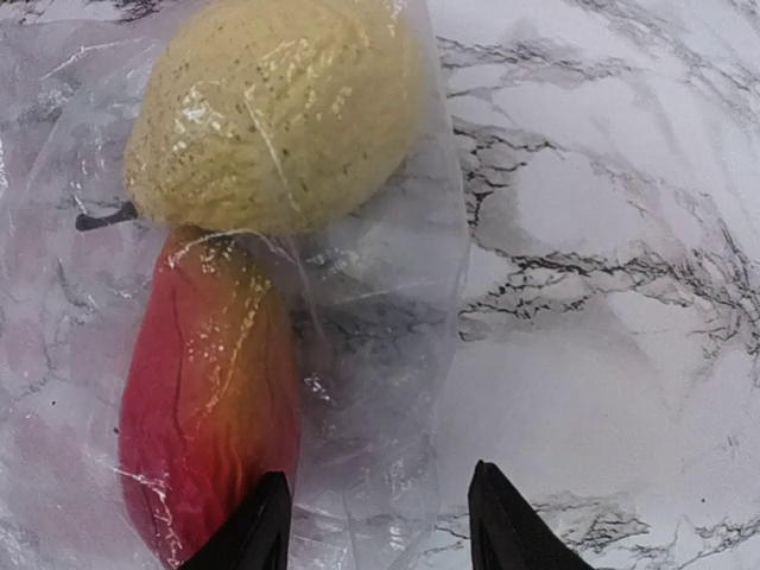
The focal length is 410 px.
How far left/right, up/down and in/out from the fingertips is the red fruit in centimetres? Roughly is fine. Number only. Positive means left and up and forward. (4, 3, 0)
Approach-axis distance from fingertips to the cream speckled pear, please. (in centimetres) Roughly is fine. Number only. 4
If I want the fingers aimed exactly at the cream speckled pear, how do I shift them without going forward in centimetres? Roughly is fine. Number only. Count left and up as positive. (2, 8)
